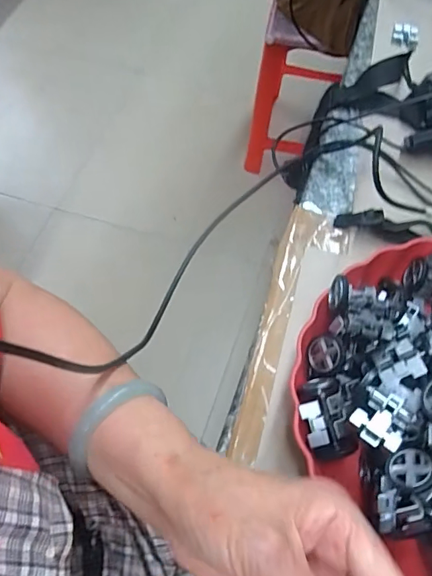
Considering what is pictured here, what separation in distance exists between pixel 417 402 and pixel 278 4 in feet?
3.17

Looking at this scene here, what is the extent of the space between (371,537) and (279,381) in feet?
0.49

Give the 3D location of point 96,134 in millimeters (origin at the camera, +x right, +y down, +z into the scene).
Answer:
(-373, -485, 1586)

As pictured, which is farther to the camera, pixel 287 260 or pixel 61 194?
pixel 61 194

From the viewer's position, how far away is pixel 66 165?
1.50m

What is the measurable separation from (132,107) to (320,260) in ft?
4.80

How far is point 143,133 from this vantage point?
159.5 centimetres

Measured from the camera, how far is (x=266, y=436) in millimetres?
325

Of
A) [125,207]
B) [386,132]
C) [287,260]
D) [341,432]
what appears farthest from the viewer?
[125,207]

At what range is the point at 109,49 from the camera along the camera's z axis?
5.866 ft

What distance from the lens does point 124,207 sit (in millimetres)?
1388

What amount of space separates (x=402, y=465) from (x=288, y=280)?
18.2cm

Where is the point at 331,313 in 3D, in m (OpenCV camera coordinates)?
(0.081, 0.019, 0.312)

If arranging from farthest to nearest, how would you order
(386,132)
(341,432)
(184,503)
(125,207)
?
(125,207) → (386,132) → (341,432) → (184,503)

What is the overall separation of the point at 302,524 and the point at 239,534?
30 mm

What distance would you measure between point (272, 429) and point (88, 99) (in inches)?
62.31

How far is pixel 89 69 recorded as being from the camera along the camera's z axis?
1.74 metres

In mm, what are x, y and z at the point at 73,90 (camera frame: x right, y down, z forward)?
(-468, -658, 1681)

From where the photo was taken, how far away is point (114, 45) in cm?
180.1

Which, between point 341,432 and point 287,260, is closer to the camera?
point 341,432

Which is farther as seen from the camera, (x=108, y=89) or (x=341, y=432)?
(x=108, y=89)

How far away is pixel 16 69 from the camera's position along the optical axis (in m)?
1.69

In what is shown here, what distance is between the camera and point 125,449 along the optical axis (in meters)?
0.25
